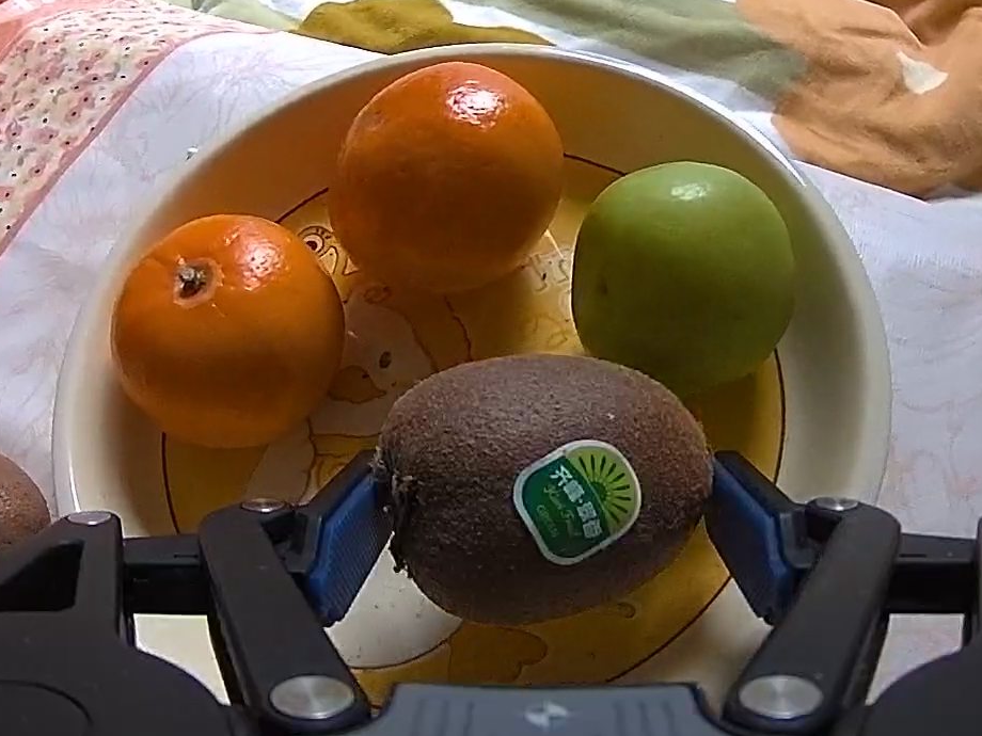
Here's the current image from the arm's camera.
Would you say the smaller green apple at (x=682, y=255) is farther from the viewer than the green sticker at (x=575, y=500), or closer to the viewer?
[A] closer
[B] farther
[B] farther
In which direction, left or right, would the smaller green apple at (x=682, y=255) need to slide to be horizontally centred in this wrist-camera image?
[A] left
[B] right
[A] left
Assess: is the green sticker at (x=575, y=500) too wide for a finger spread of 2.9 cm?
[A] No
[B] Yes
[A] No
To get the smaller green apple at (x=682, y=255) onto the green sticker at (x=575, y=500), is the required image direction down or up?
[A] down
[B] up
[A] down
